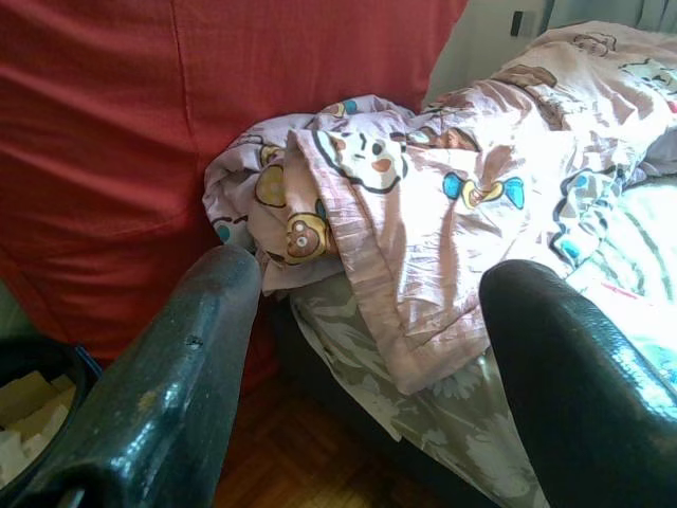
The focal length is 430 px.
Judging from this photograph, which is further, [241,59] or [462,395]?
[241,59]

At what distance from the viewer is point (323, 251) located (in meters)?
0.565

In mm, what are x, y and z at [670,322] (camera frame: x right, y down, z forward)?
(382, 81, 480)

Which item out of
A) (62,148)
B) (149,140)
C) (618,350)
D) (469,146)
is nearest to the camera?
(618,350)

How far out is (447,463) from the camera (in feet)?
1.941

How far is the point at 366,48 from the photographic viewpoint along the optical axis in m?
0.780

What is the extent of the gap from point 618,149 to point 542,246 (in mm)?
233

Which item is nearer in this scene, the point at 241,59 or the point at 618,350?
the point at 618,350

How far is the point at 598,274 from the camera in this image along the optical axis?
0.553 meters

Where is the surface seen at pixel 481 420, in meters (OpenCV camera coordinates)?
(0.174, 0.204, 0.508)

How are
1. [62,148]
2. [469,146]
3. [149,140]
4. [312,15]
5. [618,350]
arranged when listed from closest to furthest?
[618,350] < [62,148] < [149,140] < [312,15] < [469,146]

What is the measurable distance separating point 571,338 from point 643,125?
79.2 cm

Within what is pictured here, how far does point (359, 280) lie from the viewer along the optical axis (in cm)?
56.7

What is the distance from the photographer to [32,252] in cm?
57.1

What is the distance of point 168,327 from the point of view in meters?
0.066

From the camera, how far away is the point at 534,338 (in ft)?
0.257

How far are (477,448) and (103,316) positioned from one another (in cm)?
59.3

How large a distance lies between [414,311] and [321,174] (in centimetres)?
22.6

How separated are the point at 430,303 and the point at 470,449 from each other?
0.198m

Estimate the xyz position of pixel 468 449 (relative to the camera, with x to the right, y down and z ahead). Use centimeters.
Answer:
(16.8, 25.4, 54.2)

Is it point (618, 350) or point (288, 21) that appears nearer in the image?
point (618, 350)

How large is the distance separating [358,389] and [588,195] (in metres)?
0.456

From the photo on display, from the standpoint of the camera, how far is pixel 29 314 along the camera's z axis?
66.3cm
